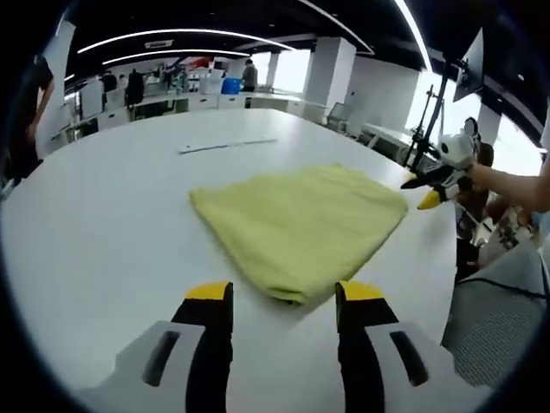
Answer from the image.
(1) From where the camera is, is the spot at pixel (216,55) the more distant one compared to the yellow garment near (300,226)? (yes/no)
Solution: Yes.
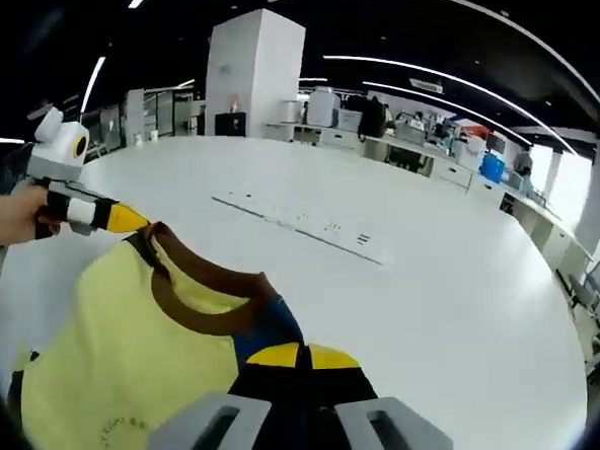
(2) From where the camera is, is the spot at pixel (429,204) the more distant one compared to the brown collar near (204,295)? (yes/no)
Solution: Yes.
